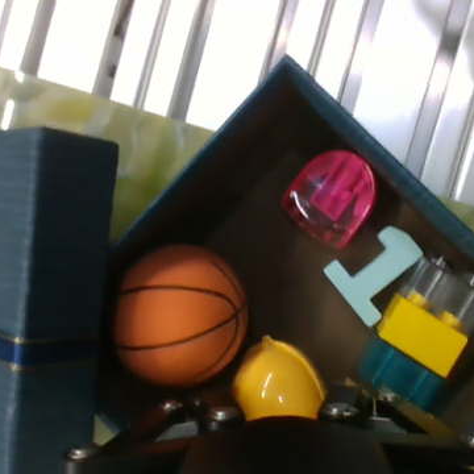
What would the yellow block at (412, 329) measure tip to tip?
A. 7.7 cm
B. 3.5 cm
B. 3.5 cm
open gripper how much for the yellow block at (412, 329)?
A. 14.4 cm
B. 7.3 cm
C. 1.9 cm
D. 3.7 cm
C. 1.9 cm
How far from the camera would you say the orange basketball is?
A. 13.5 cm
B. 23.4 cm
B. 23.4 cm
